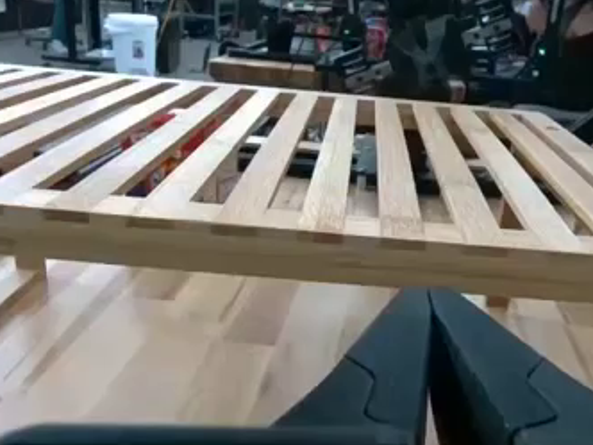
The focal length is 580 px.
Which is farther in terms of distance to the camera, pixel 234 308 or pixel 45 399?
pixel 234 308

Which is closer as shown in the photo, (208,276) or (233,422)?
(233,422)

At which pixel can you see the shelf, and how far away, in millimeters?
(340, 190), 223 millimeters

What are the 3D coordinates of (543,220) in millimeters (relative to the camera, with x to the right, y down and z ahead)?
(91, -1, 204)

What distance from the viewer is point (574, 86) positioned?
1.78 m

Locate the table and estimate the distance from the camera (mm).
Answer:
(501, 247), 183 mm

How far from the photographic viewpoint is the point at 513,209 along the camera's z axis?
0.21 meters

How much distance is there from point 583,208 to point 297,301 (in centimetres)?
29.4

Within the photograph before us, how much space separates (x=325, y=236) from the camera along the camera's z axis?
189 mm

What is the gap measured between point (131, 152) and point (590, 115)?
0.63 metres

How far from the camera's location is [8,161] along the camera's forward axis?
0.810ft

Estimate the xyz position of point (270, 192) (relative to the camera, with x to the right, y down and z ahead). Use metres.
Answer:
(-0.009, -0.011, 0.219)

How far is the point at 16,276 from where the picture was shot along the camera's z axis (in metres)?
0.50

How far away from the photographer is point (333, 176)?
0.24 meters

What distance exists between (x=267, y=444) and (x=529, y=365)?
0.152 feet

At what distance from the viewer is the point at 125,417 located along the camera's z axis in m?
0.35

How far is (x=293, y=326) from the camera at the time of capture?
44.4cm

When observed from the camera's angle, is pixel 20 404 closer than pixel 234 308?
Yes
